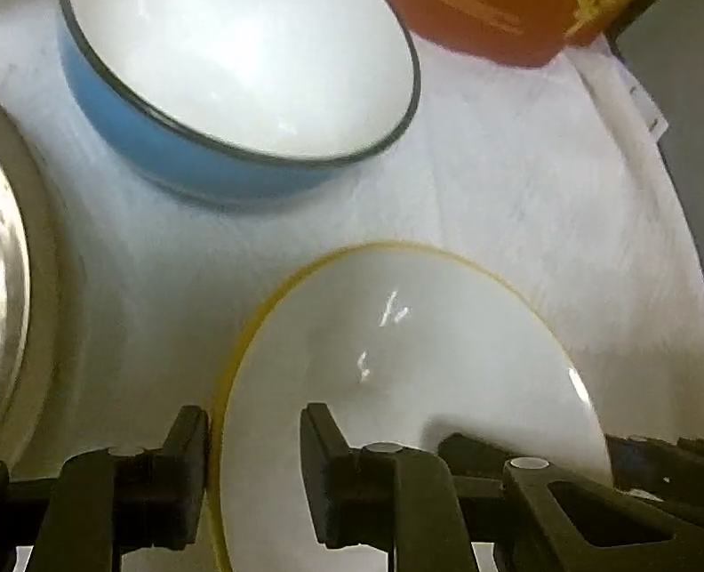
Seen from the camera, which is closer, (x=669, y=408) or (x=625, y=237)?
(x=669, y=408)

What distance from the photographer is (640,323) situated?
1.255 feet

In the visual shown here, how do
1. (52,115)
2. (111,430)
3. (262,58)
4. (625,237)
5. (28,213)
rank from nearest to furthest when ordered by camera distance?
(28,213), (111,430), (52,115), (262,58), (625,237)

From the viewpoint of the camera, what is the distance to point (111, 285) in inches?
8.89

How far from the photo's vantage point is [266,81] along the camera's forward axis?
0.957 feet

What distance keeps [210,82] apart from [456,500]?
0.246 metres

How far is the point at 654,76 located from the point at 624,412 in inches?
10.11

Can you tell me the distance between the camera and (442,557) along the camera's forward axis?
2.90 inches

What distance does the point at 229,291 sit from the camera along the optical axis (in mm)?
252

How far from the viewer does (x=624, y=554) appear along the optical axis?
71 millimetres

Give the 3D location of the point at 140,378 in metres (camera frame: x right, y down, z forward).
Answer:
(-0.072, 0.032, 0.218)

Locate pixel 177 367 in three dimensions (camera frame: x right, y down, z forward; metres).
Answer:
(-0.061, 0.029, 0.227)

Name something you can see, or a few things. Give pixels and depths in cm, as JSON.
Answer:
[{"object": "blue bowl", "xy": [236, 51], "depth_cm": 28.3}]

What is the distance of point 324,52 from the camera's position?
0.271 meters

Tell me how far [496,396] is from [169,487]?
13.2 cm

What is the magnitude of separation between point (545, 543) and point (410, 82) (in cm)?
20.1

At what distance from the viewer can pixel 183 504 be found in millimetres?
96

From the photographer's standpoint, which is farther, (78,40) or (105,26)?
(105,26)
